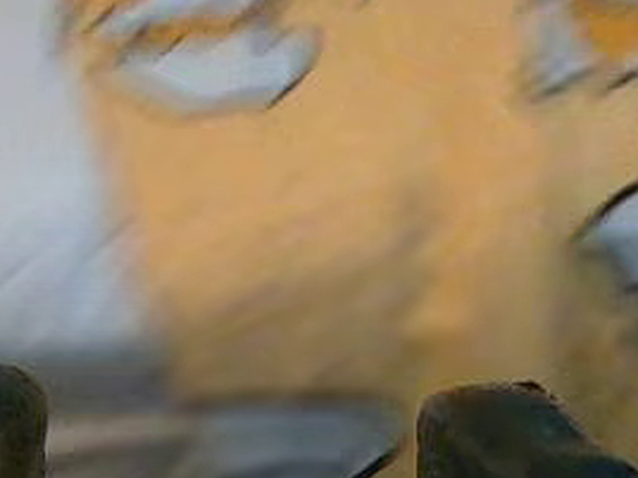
**distance camera the spot at pixel (593,365)
In inches, please.**
That's 19.5 in.

**Need depth of the spot at pixel (370,436) from the camera. In inches, please.**
Depth: 19.0 in.

**please estimate depth for the spot at pixel (32,186)
In inches, please.**
20.9 in, roughly.

**Depth to the spot at pixel (158,322), please. In inches, please.**
About 18.2 in.

**Tell me how far into the scene the spot at pixel (301,438) sits, measured from the camera. In inches, please.**
The spot at pixel (301,438) sits about 18.6 in away.

